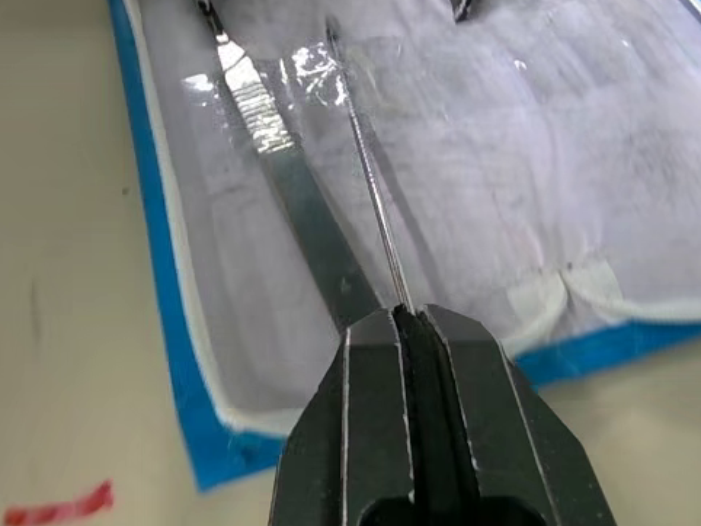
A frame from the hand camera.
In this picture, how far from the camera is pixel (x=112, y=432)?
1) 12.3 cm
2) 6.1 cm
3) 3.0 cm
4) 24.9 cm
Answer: 1
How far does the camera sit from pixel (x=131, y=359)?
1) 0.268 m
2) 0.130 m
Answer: 2
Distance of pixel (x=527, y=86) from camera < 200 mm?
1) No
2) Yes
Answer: 2
